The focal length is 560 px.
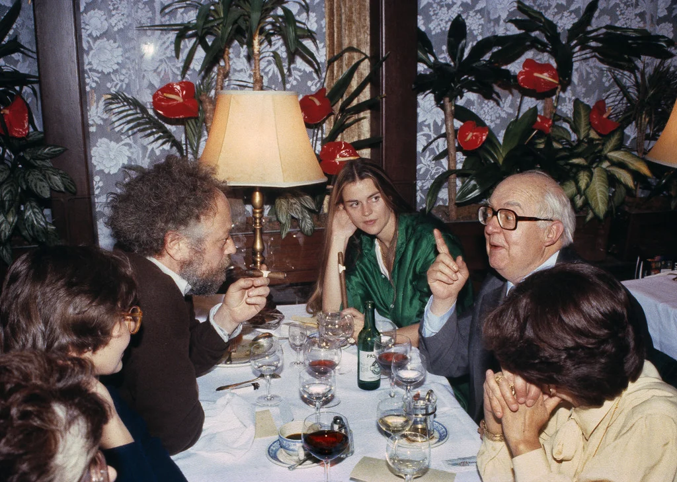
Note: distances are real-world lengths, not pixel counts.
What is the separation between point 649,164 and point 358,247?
2862mm

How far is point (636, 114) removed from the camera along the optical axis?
4387 mm

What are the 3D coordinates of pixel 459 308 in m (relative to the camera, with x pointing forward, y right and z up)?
(2.54, 0.54, -0.30)

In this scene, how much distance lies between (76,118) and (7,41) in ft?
1.94

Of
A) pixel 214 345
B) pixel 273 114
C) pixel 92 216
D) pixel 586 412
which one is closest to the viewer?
pixel 586 412

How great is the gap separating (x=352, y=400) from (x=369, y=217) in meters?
1.21

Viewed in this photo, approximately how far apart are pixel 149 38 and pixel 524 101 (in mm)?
2817

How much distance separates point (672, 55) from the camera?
435 centimetres

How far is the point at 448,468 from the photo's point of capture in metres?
1.38

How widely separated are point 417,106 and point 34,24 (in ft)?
8.56

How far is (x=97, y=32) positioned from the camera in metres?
3.72

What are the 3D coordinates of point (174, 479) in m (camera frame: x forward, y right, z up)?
(1.28, -0.37, -0.54)

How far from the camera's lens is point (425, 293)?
2.66 metres

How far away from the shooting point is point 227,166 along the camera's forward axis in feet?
7.58

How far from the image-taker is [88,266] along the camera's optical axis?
1.26 metres

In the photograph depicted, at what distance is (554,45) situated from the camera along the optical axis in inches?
160

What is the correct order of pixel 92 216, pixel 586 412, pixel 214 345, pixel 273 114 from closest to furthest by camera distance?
pixel 586 412, pixel 214 345, pixel 273 114, pixel 92 216

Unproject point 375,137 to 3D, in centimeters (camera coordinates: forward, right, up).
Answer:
(390, 25, 72)

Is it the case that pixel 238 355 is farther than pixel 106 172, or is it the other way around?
pixel 106 172

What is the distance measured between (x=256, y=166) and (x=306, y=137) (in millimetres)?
279

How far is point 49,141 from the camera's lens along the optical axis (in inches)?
142

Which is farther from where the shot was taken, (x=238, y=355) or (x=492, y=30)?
(x=492, y=30)

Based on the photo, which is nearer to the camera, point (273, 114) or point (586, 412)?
point (586, 412)
